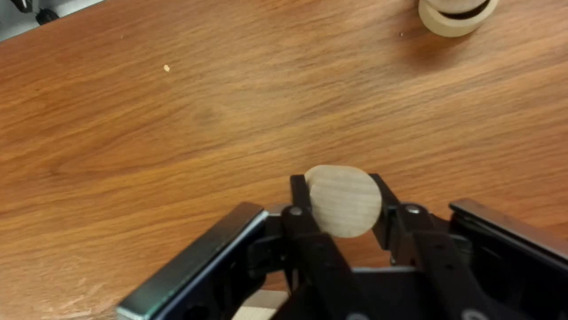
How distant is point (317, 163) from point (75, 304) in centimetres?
20.6

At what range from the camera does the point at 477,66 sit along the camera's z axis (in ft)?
0.638

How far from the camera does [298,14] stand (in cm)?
22.1

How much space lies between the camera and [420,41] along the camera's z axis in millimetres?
202

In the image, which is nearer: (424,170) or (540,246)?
(540,246)

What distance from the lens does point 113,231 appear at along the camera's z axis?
0.238 m

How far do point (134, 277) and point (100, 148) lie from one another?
3.86 inches

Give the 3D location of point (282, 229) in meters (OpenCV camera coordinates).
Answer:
(0.000, 0.026, 0.121)

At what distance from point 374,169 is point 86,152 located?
212mm

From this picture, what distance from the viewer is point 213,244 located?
10.2 cm

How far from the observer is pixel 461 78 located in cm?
19.6

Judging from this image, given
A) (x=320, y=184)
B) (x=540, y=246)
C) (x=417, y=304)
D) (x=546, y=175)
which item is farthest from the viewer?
(x=546, y=175)

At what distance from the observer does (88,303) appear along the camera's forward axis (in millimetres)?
239

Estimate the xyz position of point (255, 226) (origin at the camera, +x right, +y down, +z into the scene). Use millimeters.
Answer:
(-10, 23, 113)

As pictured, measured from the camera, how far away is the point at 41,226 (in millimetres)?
252

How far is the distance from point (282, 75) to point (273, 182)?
7.2 centimetres

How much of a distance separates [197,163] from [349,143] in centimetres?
10.5

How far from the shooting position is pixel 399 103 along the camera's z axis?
202mm

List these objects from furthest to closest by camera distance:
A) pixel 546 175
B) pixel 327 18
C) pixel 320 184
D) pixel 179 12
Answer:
pixel 179 12
pixel 327 18
pixel 546 175
pixel 320 184

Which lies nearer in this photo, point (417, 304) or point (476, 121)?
point (417, 304)

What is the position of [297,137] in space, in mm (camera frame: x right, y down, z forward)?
(10, -15, 214)

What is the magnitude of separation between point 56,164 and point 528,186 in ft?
1.057

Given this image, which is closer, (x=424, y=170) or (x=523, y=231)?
(x=523, y=231)
